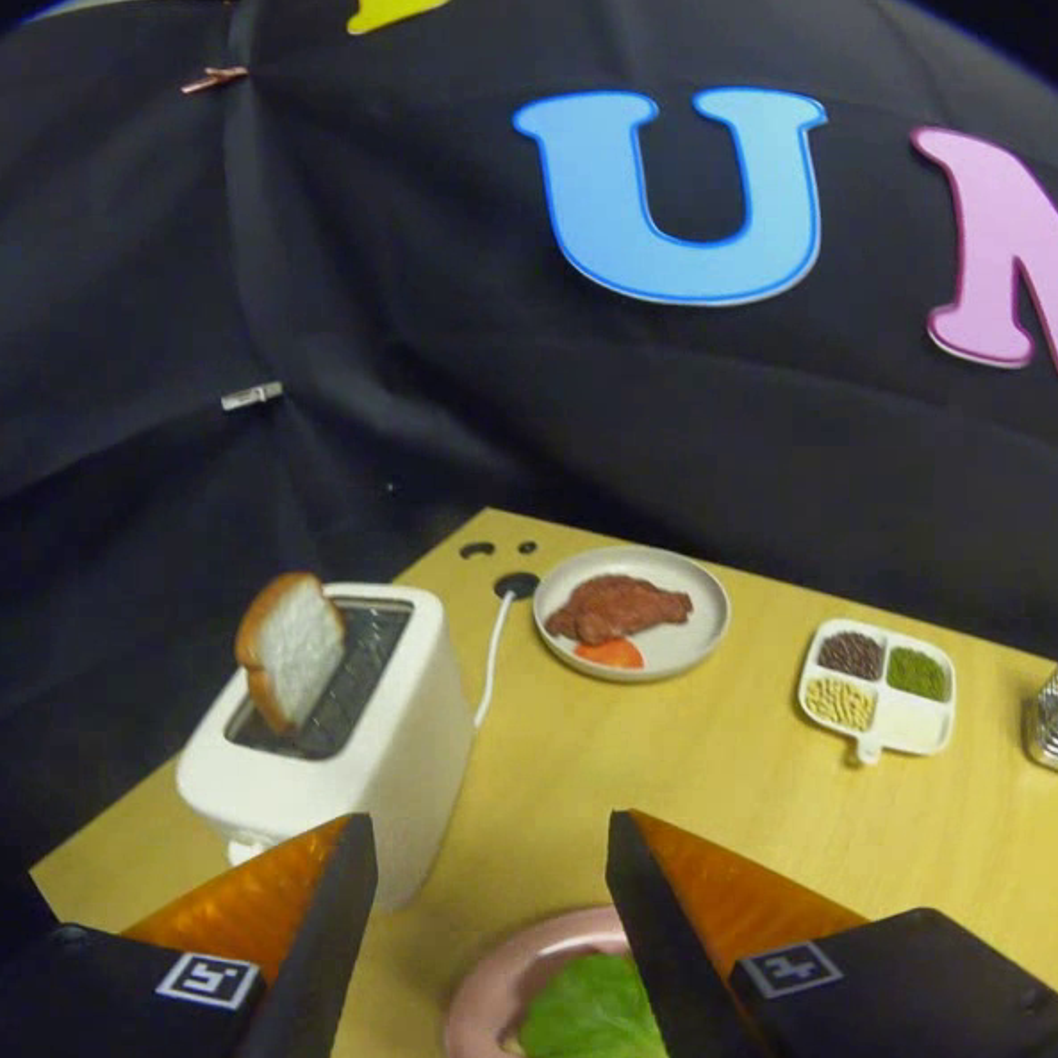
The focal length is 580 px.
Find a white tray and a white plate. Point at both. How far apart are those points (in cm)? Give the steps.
White tray: pixel (910, 728), depth ~ 40.8 cm
White plate: pixel (671, 643), depth ~ 56.1 cm
Difference across the image ~ 20.6 cm
Depth difference = 56.1 - 40.8 = 15.3 cm
Total distance = sqrt(difference across the image**2 + depth difference**2) = sqrt(20.6**2 + 15.3**2) = 25.7 cm
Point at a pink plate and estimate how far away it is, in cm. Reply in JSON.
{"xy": [577, 934], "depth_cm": 31.2}
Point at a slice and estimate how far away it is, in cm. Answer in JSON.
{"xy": [291, 625], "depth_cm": 31.5}
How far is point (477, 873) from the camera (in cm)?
38.5
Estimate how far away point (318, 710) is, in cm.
32.7
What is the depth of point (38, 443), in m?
0.576
